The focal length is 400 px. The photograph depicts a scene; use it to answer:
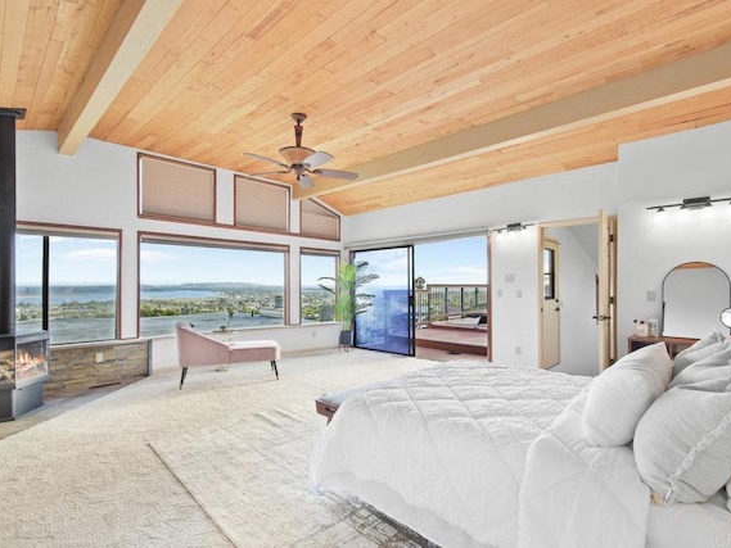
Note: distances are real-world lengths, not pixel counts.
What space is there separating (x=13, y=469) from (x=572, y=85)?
5169 millimetres

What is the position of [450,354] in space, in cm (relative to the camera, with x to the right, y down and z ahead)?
(158, 151, 746)

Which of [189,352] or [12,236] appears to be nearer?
[12,236]

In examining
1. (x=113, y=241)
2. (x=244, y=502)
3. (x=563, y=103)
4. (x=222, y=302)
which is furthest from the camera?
(x=222, y=302)

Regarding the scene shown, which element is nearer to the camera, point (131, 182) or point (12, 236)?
point (12, 236)

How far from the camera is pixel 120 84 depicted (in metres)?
3.18

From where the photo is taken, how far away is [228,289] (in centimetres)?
648

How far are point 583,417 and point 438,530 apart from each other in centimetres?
81

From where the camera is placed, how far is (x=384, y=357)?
22.9 feet

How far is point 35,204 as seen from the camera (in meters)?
4.75

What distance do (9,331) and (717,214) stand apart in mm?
6999

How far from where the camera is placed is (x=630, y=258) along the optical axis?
4.48m

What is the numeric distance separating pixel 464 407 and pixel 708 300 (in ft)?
11.6

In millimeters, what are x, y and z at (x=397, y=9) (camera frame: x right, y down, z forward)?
(216, -1776, 2685)

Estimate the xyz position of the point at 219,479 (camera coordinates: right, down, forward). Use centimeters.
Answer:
(-92, 130, 253)

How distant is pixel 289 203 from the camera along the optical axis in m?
7.23

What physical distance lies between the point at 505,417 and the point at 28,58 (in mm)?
4166

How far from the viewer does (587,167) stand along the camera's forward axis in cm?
499

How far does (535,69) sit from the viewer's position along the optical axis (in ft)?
10.8

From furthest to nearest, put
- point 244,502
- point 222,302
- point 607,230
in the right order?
point 222,302, point 607,230, point 244,502

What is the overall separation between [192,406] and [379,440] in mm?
2832

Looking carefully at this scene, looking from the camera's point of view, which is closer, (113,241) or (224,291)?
(113,241)

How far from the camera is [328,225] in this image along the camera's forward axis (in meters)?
7.93
